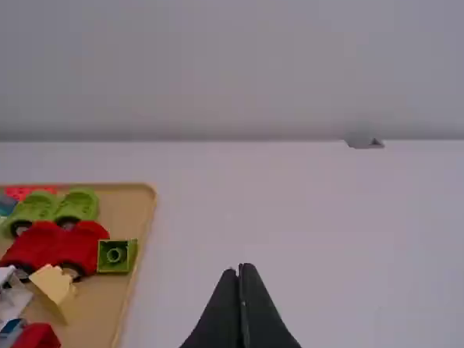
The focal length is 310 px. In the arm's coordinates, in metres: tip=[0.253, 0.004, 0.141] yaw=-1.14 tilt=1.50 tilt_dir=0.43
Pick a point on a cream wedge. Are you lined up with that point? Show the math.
Cream wedge: at (54, 290)
Spot straight below the gripper: below the picture
Gap right in the picture ≈ -0.161 m
Gap up in the picture ≈ 0.109 m
Picture right, in the arm's axes = (cos(yaw), sin(yaw)) = (cos(-1.14), sin(-1.14)) = (0.418, -0.909)
Picture up, in the arm's axes = (-sin(yaw), cos(yaw)) = (0.909, 0.418)
Move = gap right × picture right + gap up × picture up = -0.161 × (0.418, -0.909) + 0.109 × (0.909, 0.418) = (0.032, 0.192) m
Goal = tip + move = (0.253, 0.004) + (0.032, 0.192) = (0.285, 0.196) m
Length of the move = √(0.032² + 0.192²) = 0.195 m
Lined up (within 0.02 m)? 0.195 ≥ 0.02, so no
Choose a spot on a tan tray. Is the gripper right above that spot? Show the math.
Tan tray: at (130, 204)
Spot straight below the gripper: below the picture
Gap right in the picture ≈ -0.146 m
Gap up in the picture ≈ 0.263 m
Picture right, in the arm's axes = (cos(yaw), sin(yaw)) = (cos(-1.14), sin(-1.14)) = (0.418, -0.909)
Picture up, in the arm's axes = (-sin(yaw), cos(yaw)) = (0.909, 0.418)
Move = gap right × picture right + gap up × picture up = -0.146 × (0.418, -0.909) + 0.263 × (0.909, 0.418) = (0.178, 0.243) m
Goal = tip + move = (0.253, 0.004) + (0.178, 0.243) = (0.431, 0.247) m
Length of the move = √(0.178² + 0.243²) = 0.301 m
Lined up (within 0.02 m)? 0.301 ≥ 0.02, so no
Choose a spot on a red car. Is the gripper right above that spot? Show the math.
Red car: at (83, 246)
Spot straight below the gripper: below the picture
Gap right in the picture ≈ -0.160 m
Gap up in the picture ≈ 0.164 m
Picture right, in the arm's axes = (cos(yaw), sin(yaw)) = (cos(-1.14), sin(-1.14)) = (0.418, -0.909)
Picture up, in the arm's axes = (-sin(yaw), cos(yaw)) = (0.909, 0.418)
Move = gap right × picture right + gap up × picture up = -0.160 × (0.418, -0.909) + 0.164 × (0.909, 0.418) = (0.082, 0.214) m
Goal = tip + move = (0.253, 0.004) + (0.082, 0.214) = (0.335, 0.218) m
Length of the move = √(0.082² + 0.214²) = 0.229 m
Lined up (within 0.02 m)? 0.229 ≥ 0.02, so no
